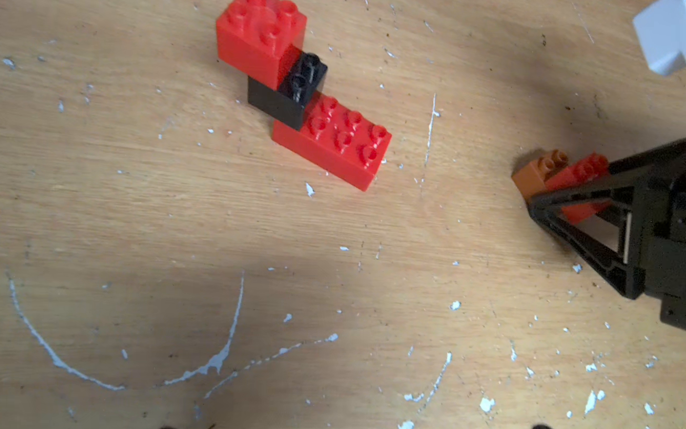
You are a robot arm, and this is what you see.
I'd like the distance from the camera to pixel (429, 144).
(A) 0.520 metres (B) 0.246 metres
(B) 0.246 metres
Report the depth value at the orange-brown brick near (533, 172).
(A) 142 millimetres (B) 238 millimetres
(B) 238 millimetres
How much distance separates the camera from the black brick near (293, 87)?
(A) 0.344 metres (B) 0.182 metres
(B) 0.182 metres
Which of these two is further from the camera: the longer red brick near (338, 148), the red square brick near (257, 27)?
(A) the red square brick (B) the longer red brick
(B) the longer red brick
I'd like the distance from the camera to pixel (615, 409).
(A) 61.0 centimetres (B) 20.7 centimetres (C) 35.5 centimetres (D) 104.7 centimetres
(B) 20.7 centimetres
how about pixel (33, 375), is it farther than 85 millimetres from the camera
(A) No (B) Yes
(B) Yes
